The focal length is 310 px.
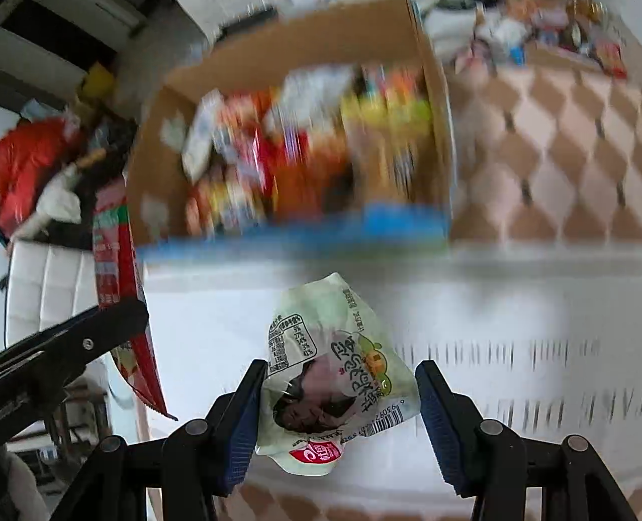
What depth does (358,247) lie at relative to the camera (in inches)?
12.99

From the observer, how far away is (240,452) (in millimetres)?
74

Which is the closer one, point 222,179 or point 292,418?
point 292,418

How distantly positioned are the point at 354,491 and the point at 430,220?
30.2 cm

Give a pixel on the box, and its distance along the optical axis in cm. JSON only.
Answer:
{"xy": [415, 50], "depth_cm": 30.9}

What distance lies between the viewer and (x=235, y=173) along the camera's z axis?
0.37 metres

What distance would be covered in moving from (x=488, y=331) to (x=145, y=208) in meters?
0.42

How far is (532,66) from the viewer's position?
0.907ft

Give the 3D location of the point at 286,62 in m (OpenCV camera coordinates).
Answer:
(-0.051, -0.263, 0.347)

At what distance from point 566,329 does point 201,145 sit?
1.624ft

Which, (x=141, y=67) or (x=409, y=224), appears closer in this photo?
(x=409, y=224)

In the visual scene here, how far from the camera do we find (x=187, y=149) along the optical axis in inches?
16.13

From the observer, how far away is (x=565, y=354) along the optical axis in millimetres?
221

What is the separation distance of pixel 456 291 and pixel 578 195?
7.11 inches

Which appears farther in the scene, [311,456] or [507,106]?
[507,106]

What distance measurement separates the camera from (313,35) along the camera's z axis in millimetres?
304

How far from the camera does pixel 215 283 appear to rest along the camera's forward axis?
40.5 centimetres

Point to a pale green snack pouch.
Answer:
(335, 373)

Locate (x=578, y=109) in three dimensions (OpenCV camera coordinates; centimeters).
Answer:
(30.8, -19.9, 24.8)

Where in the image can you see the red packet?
(113,267)
